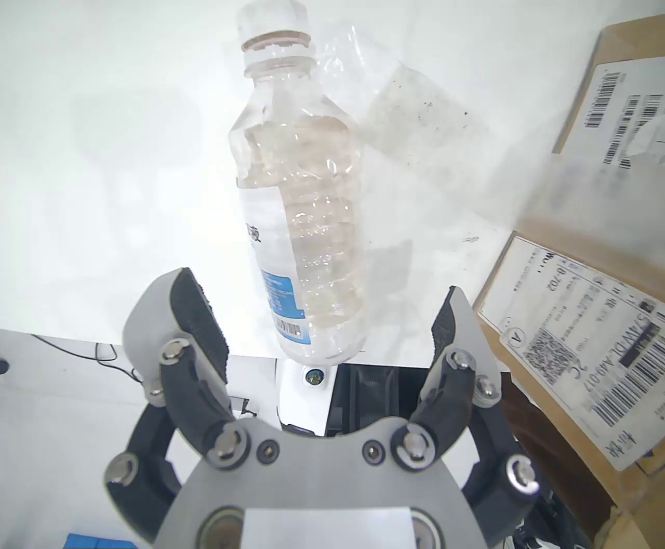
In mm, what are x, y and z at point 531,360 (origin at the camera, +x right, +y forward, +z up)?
(147, 168, -59)

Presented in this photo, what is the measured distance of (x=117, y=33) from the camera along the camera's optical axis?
0.11m

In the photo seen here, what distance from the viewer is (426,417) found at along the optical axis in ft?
0.22

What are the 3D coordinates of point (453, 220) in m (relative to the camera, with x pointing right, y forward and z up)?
(0.098, 0.185, 0.043)

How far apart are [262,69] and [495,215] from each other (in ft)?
0.61

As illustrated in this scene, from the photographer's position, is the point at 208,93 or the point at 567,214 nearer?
the point at 208,93

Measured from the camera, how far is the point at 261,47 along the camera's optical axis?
0.09m

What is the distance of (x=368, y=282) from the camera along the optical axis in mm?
206

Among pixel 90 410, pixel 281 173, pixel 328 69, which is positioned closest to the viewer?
pixel 281 173

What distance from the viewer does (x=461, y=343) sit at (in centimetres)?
9.5

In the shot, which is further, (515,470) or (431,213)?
(431,213)

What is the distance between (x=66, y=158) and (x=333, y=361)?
21.0 centimetres

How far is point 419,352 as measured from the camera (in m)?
0.25

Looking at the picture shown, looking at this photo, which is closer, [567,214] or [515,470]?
[515,470]

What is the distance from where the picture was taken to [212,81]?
130 millimetres

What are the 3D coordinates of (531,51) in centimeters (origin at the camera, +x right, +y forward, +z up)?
(12.6, 13.3, 13.7)

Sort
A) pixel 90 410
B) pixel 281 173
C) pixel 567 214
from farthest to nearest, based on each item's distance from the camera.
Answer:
1. pixel 90 410
2. pixel 567 214
3. pixel 281 173

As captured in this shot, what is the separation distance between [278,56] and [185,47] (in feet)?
0.23

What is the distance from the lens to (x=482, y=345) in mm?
95

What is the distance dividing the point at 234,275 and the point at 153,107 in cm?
11.4

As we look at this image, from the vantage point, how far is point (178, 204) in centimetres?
16.1

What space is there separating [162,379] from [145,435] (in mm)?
18

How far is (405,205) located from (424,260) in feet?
0.17
